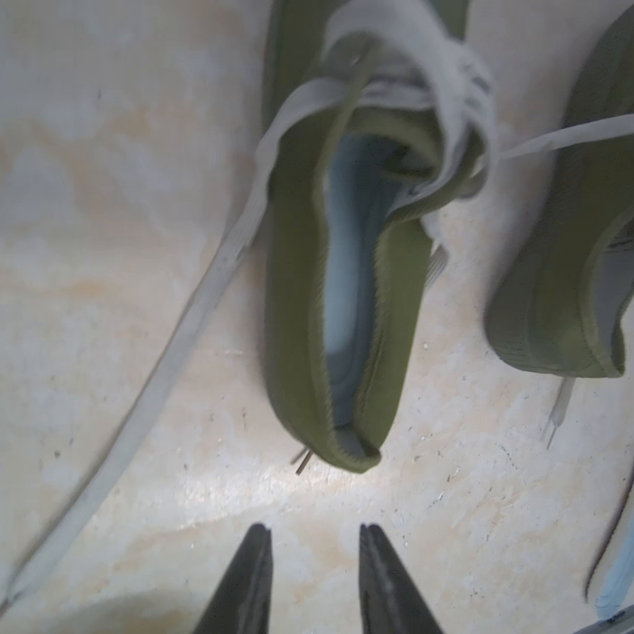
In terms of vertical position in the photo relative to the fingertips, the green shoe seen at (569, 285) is further up.
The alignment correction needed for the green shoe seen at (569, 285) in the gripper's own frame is 6.0 in right and 0.8 in up.
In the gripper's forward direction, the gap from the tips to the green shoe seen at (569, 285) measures 5.2 in.
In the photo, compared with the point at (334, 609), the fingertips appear higher.
